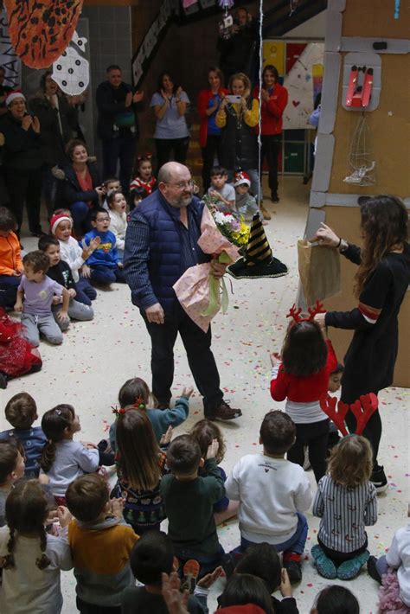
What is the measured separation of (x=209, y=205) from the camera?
17.4 ft

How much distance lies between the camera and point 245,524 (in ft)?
12.3

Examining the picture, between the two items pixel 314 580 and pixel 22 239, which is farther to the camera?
pixel 22 239

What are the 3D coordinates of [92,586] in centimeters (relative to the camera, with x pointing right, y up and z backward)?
(-48, -119, -339)

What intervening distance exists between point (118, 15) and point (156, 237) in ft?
21.8

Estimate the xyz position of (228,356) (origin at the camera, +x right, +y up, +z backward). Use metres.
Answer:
(0.19, -0.39, -6.28)

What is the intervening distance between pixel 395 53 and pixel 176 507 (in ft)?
10.6

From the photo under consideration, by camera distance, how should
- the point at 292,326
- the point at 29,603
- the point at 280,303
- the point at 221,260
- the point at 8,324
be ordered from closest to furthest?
the point at 29,603 < the point at 292,326 < the point at 221,260 < the point at 8,324 < the point at 280,303

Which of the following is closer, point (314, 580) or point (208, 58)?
point (314, 580)

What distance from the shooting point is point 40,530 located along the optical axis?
127 inches

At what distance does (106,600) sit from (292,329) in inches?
62.0

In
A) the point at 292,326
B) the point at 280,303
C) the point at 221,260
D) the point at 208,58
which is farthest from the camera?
the point at 208,58

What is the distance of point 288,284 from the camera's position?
781cm

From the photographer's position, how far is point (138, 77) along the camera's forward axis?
1079cm

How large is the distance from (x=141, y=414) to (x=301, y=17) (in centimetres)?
865

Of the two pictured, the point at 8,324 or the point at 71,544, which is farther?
the point at 8,324

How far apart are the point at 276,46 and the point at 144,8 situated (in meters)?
1.94

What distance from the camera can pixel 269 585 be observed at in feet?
9.86

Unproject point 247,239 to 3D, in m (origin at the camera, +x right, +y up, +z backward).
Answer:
(0.28, 0.44, -5.21)

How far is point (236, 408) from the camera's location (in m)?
5.48

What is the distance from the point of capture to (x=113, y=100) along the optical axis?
9656mm

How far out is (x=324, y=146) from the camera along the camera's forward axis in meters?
5.38

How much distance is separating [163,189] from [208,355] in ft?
3.71
